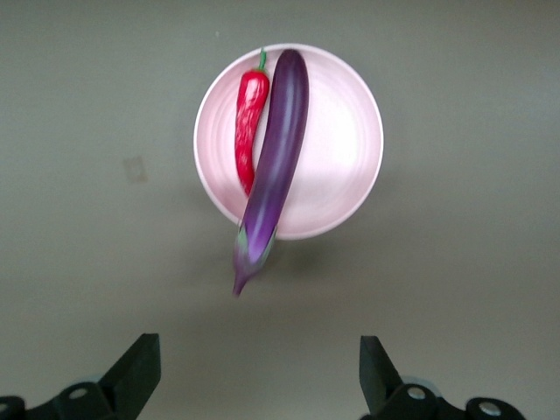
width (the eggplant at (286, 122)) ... 1.4 inches
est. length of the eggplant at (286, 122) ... 9.1 inches
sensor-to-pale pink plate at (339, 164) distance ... 14.9 inches
